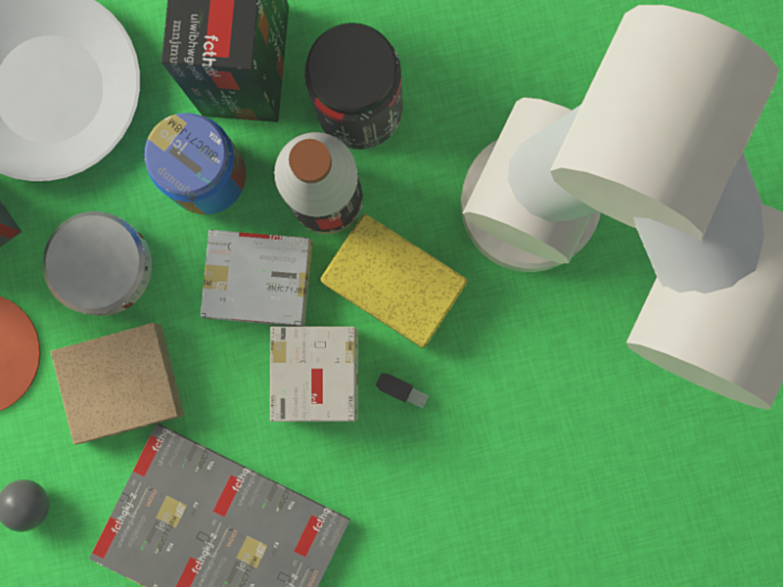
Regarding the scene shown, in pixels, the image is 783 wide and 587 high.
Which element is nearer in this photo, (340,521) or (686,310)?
(686,310)

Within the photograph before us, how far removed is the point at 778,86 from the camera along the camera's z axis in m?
1.03

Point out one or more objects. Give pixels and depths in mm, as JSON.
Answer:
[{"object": "can", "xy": [97, 263], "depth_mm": 991}, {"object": "sponge", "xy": [393, 281], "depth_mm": 985}]

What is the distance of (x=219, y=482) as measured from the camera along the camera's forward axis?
99.6 centimetres

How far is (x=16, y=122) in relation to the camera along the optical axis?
103.4 cm

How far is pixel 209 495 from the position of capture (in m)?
1.00

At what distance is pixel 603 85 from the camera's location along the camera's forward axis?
2.047 feet

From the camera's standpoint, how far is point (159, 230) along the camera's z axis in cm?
102.8

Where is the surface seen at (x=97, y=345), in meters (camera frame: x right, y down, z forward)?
(-0.241, 0.043, 0.991)

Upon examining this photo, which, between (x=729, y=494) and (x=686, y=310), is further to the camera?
(x=729, y=494)

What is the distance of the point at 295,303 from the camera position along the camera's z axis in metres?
0.99

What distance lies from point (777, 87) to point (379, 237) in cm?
36.5

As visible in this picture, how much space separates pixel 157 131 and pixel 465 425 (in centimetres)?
34.7

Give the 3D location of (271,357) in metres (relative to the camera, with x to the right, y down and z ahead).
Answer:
(-0.095, 0.051, 0.958)

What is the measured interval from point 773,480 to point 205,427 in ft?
1.56

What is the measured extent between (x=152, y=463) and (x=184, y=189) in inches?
9.21

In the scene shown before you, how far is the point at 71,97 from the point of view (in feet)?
3.39

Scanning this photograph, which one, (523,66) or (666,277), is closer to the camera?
(666,277)
